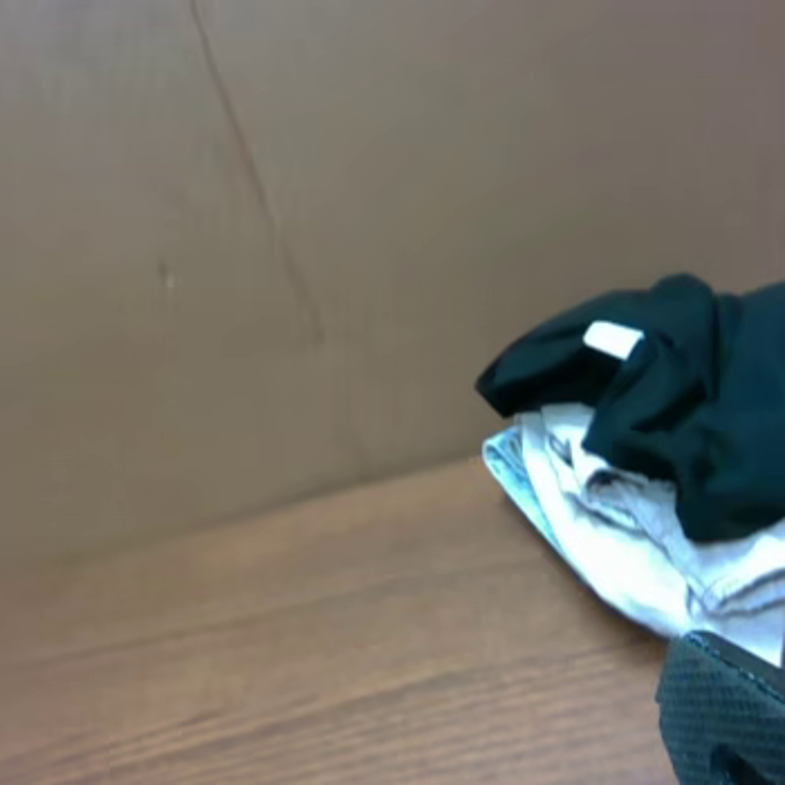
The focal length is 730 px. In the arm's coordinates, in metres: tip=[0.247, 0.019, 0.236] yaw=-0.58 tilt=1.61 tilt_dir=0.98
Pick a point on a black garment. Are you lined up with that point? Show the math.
Black garment: pixel (752, 389)
Where the gripper would land if it went straight down: below the image
Error right in the image: about 0.189 m
Error up in the image: about 0.281 m
Image right, in the arm's axes = (cos(yaw), sin(yaw)) = (cos(-0.58), sin(-0.58)) = (0.836, -0.548)
Image up, in the arm's axes = (-sin(yaw), cos(yaw)) = (0.548, 0.836)
Move = error right * image right + error up * image up = 0.189 * (0.836, -0.548) + 0.281 * (0.548, 0.836) = (0.312, 0.131) m
Target = tip + move = (0.247, 0.019) + (0.312, 0.131) = (0.559, 0.150) m
Distance to move = sqrt(0.312^2 + 0.131^2) = 0.338 m
Lined up (within 0.02 m)? 0.338 >= 0.02, so no
